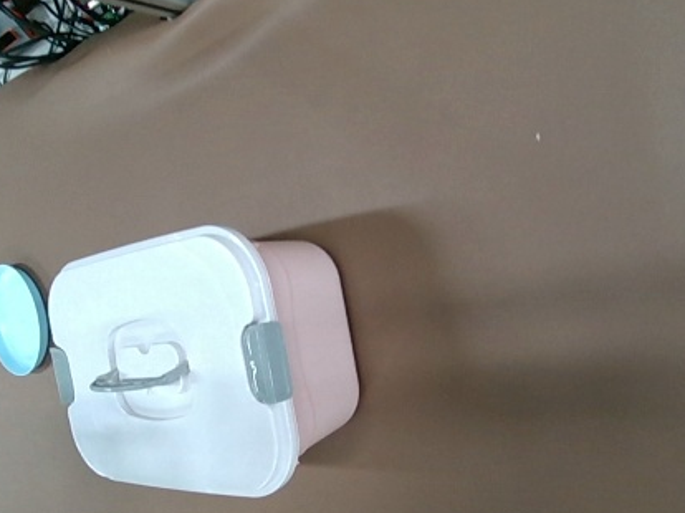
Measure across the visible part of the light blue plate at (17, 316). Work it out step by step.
Actual size: about 18.4 cm
Edge pixels: (10, 265), (22, 374)
Size in the image = sqrt((22 - 10)^2 + (374 - 265)^2) = 110 px
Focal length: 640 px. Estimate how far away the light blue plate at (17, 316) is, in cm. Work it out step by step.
Distance = focal length * actual size / size in the image = 640 * 18.4 / 110 = 107.1 cm
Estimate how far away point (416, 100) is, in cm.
57.1
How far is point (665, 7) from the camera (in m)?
0.444
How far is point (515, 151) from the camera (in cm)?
52.4
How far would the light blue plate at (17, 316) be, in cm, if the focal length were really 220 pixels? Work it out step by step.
Distance = focal length * actual size / size in the image = 220 * 18.4 / 110 = 36.8 cm
